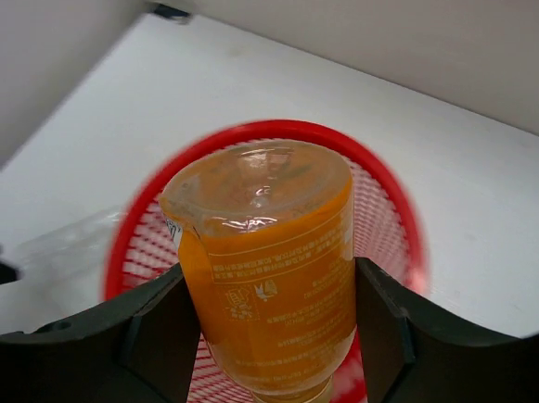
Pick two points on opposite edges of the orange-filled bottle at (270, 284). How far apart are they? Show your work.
Actual size ~ 5.4 cm
Endpoints: (195, 309), (353, 257)
Size in pixels = sqrt((353 - 195)**2 + (309 - 257)**2) = 166 px
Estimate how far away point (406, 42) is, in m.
0.500
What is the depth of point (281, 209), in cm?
9.9
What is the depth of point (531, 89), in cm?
45.0
